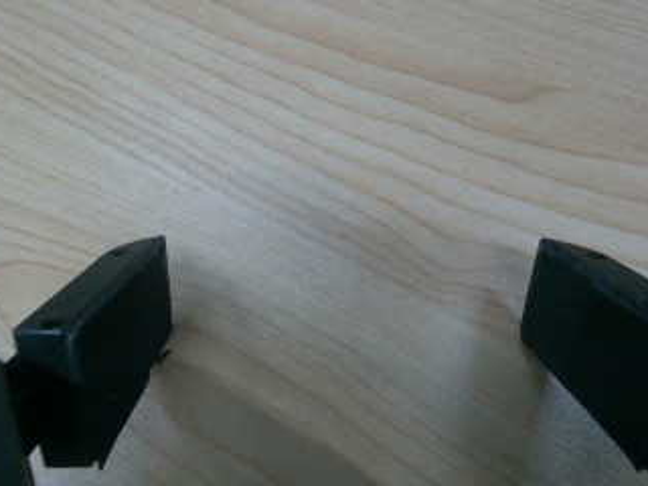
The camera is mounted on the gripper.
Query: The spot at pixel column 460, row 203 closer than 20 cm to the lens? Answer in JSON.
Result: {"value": true}
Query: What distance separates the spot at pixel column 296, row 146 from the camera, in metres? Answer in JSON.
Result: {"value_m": 0.127}
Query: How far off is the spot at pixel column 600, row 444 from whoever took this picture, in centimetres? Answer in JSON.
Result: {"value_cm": 9.4}
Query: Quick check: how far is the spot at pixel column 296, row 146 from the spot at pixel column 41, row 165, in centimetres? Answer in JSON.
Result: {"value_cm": 7.3}
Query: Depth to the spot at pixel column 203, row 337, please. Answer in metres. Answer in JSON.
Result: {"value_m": 0.100}
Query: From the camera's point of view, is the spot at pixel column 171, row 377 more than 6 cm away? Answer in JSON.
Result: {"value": true}
